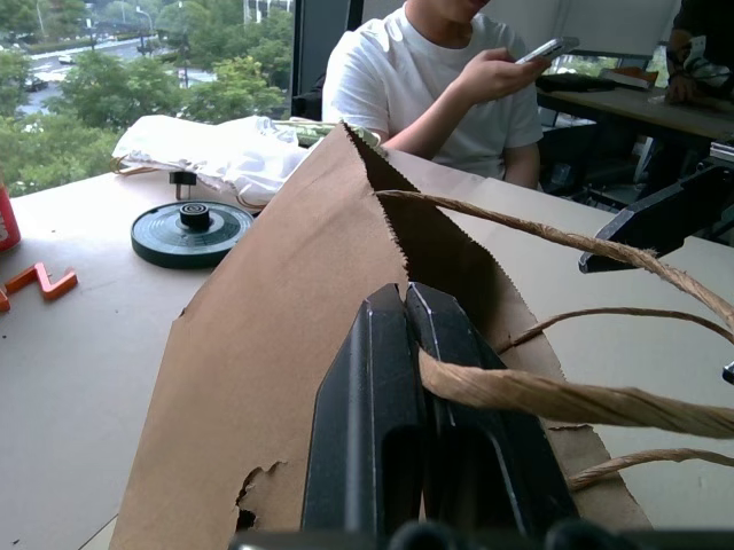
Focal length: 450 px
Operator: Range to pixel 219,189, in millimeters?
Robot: Its depth is about 514 millimeters.
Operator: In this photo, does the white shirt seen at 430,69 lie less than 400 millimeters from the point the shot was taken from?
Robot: No.
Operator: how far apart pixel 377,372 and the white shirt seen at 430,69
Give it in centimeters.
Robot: Just about 95 centimeters.
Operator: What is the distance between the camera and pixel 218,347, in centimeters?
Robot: 17 centimeters.
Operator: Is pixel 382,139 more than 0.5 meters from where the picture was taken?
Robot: Yes.
